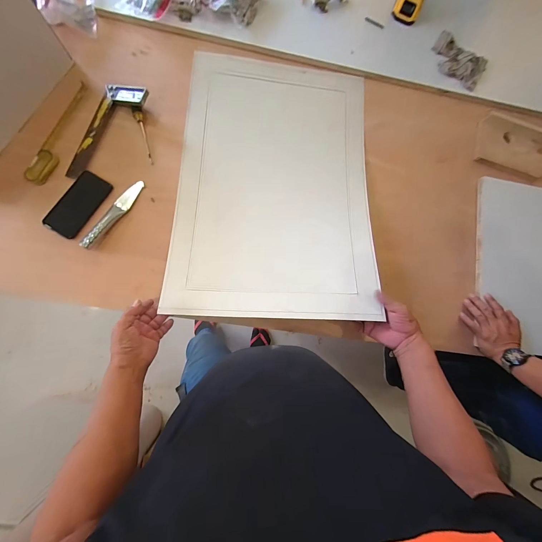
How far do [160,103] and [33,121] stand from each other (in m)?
0.290

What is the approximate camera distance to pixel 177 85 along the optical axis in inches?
26.51

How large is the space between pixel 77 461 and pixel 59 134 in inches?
27.12

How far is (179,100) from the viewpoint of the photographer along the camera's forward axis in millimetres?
665

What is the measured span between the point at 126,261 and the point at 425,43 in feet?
3.468

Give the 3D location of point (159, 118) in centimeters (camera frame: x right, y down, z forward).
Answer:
(-28.6, -39.4, 65.1)

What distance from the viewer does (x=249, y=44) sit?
713 mm

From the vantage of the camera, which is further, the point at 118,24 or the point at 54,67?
the point at 118,24

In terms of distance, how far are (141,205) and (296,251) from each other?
1.292 ft

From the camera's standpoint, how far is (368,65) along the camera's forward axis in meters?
0.734

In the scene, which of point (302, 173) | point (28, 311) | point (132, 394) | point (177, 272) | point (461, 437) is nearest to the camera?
point (461, 437)

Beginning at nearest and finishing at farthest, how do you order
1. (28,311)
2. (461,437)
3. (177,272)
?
(461,437) < (177,272) < (28,311)

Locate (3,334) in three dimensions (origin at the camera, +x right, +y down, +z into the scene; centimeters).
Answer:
(-128.9, 30.6, 121.8)

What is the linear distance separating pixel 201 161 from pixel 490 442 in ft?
6.780

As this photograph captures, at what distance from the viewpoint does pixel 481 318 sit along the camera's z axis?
0.646 metres

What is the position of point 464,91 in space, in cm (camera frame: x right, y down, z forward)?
(57.5, -53.3, 75.0)

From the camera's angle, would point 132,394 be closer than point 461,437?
No

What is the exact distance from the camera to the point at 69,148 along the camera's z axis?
23.92 inches

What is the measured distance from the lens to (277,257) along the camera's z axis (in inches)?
24.97

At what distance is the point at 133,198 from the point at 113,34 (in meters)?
0.467

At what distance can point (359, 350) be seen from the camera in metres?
1.281

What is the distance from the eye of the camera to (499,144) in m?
0.761

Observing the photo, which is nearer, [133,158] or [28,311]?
[133,158]
